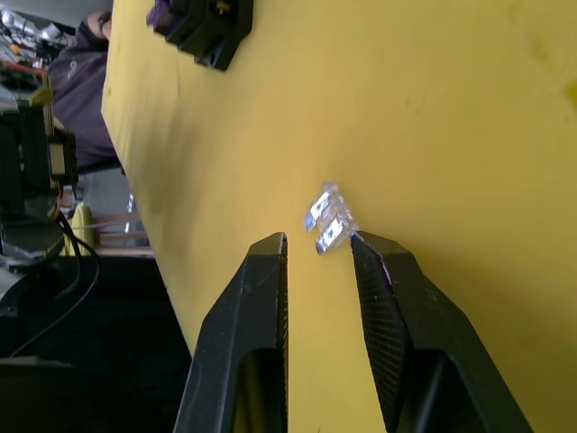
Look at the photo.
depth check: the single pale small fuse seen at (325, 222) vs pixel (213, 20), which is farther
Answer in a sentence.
Between the single pale small fuse seen at (325, 222) and pixel (213, 20), the more distant from the lens is pixel (213, 20).

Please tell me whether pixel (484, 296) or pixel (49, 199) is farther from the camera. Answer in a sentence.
As for pixel (484, 296) and pixel (49, 199), the farther away is pixel (49, 199).

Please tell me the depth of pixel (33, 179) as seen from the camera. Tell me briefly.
Measured from the camera, pixel (33, 179) is 8.3 inches away.

